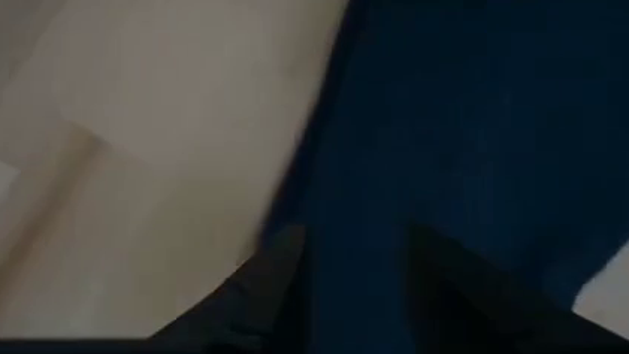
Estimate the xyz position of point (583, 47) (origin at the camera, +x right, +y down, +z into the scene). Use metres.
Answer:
(0.151, -0.073, 0.266)

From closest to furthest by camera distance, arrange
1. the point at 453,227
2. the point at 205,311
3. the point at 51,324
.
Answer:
the point at 205,311 < the point at 51,324 < the point at 453,227

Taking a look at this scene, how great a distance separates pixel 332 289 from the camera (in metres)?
0.225

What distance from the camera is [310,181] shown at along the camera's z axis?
22.4cm

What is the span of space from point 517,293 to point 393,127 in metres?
0.170

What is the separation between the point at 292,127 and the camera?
0.731 feet

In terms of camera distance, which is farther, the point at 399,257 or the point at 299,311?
the point at 399,257

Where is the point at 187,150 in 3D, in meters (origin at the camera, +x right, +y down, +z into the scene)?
(-0.055, -0.012, 0.211)

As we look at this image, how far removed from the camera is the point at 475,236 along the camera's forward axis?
244mm

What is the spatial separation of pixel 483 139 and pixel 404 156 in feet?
0.149

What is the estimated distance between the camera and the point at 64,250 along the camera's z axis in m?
0.198

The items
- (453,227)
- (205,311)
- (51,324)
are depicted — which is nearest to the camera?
(205,311)

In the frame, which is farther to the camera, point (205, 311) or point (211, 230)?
point (211, 230)

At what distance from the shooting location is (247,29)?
0.719 feet

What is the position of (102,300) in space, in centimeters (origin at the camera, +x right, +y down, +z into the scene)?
(-8.7, 5.1, 20.1)

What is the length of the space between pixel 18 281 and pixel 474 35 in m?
0.238

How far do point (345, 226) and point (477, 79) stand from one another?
0.103 metres

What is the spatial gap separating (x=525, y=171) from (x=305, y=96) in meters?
0.124

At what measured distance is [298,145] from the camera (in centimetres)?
22.4

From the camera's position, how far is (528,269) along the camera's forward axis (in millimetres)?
251

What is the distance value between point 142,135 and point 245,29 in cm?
6.6

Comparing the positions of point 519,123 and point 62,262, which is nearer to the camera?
point 62,262

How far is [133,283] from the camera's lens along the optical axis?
0.669 ft
